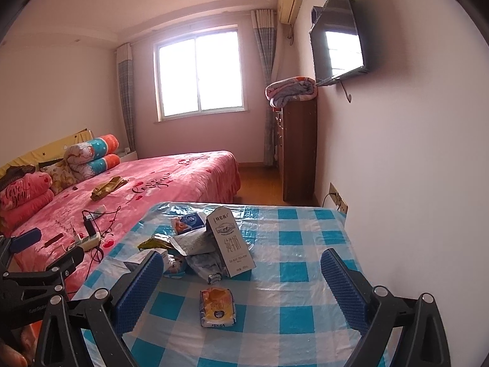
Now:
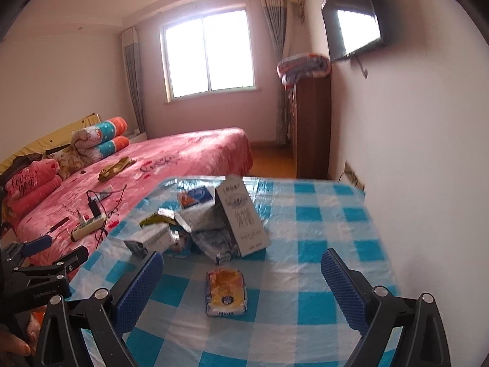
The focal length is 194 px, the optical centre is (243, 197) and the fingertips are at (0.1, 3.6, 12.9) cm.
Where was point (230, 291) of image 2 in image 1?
[221, 306]
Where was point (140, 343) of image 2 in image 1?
[143, 352]
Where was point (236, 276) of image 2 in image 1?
[226, 294]
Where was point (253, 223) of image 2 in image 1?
[240, 248]
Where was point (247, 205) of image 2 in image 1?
[235, 233]
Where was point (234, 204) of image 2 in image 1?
[223, 232]
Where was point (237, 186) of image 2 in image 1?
[226, 215]
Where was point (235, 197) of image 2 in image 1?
[224, 226]
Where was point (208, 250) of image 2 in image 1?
[201, 272]
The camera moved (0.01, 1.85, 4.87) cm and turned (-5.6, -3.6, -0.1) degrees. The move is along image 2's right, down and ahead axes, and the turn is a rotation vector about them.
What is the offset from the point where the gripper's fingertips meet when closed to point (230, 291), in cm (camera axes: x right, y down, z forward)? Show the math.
Match in image 1: (221, 306)
Lens distortion: too large to triangulate
Depth ≈ 25.3 cm
Right of the camera ≈ -1.8 cm
Down from the camera ≈ 13.3 cm
Offset = (right, down, depth) - fingertips = (-1.8, 13.3, 25.3) - (0.1, 3.6, 12.9) = (-1.9, 9.7, 12.4) cm
Would closing now pinch that exact spot? no
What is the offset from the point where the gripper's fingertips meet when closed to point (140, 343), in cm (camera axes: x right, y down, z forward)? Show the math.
Match in image 1: (143, 352)
Lens distortion: too large to triangulate
Depth ≈ 18.3 cm
Right of the camera ≈ -14.4 cm
Down from the camera ≈ 20.3 cm
Offset = (right, down, depth) - fingertips = (-14.4, 20.3, 18.3) - (0.1, 3.6, 12.9) = (-14.5, 16.7, 5.4) cm
Would closing now pinch that exact spot? no
